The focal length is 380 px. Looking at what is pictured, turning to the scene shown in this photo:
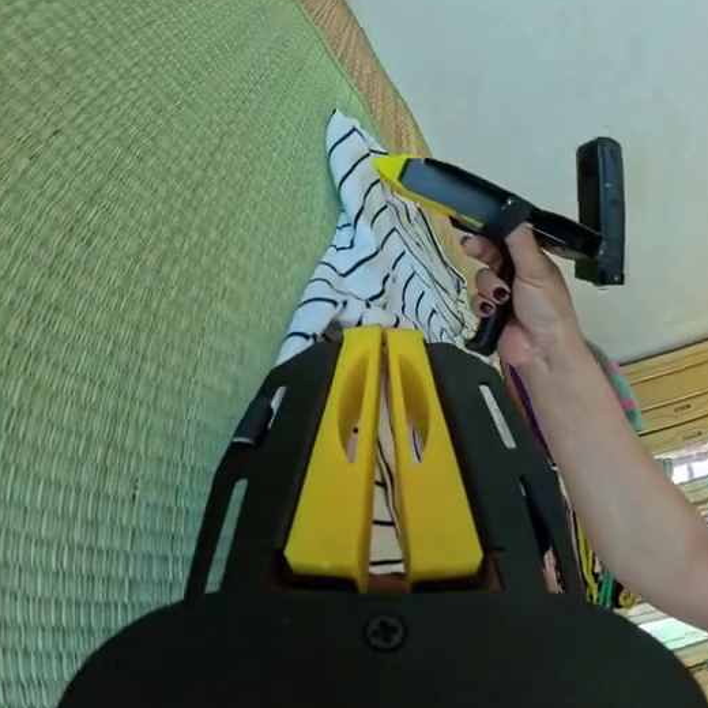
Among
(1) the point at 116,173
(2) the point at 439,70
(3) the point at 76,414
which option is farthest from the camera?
(2) the point at 439,70

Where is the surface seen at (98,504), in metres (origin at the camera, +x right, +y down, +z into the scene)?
(-0.098, 0.057, 0.122)

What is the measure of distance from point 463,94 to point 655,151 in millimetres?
698

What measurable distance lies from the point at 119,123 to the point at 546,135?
1153 millimetres

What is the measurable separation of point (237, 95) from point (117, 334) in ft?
0.746

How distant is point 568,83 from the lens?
76.9cm

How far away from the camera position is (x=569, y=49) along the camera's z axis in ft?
2.241

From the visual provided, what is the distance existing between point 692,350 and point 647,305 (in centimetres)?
79.7

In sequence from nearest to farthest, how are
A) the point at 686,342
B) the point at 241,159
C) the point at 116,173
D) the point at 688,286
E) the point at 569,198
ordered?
the point at 116,173 < the point at 241,159 < the point at 569,198 < the point at 688,286 < the point at 686,342

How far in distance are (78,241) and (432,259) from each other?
589mm

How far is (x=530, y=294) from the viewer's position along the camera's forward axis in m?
0.261

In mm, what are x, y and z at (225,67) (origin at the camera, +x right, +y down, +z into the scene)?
(-110, -231, 251)

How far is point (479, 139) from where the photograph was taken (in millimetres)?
966

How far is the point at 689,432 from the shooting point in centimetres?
176.3

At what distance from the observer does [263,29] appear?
0.315 metres

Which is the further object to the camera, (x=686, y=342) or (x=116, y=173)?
(x=686, y=342)

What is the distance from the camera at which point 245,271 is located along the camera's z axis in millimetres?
233

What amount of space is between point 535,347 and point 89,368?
0.940ft

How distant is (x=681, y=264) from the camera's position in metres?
1.361

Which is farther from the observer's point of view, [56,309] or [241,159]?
[241,159]

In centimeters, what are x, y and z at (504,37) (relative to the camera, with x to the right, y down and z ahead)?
(35.2, -77.1, 69.0)

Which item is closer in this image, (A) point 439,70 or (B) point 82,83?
(B) point 82,83

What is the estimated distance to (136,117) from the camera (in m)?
0.172
